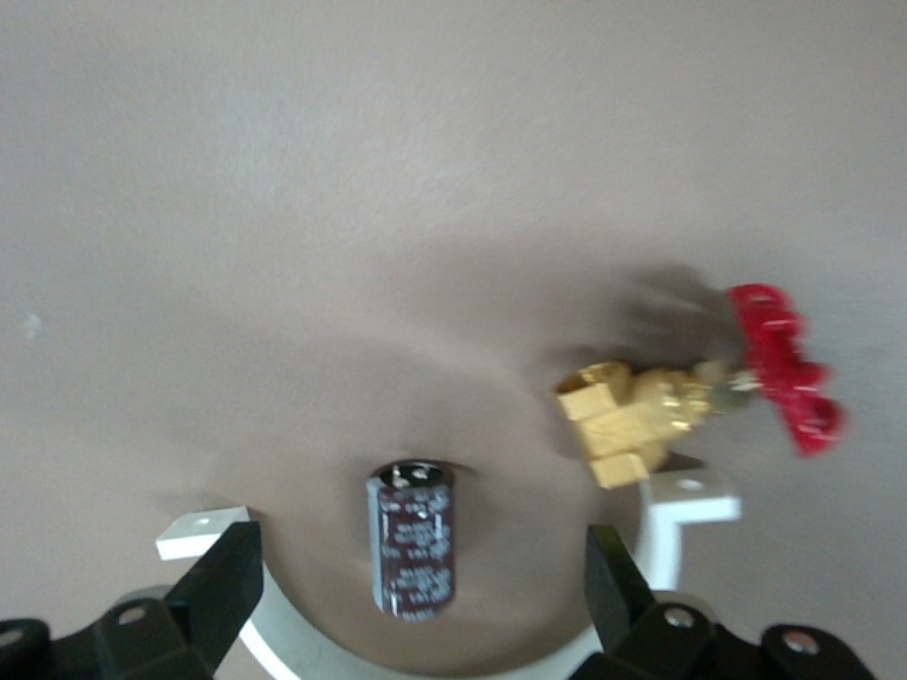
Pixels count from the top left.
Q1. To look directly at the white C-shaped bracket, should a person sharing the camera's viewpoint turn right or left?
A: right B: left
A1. B: left

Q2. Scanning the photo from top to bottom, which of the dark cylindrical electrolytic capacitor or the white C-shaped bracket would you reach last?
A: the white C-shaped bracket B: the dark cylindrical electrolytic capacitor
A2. A: the white C-shaped bracket

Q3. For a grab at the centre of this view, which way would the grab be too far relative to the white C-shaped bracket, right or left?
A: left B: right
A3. B: right

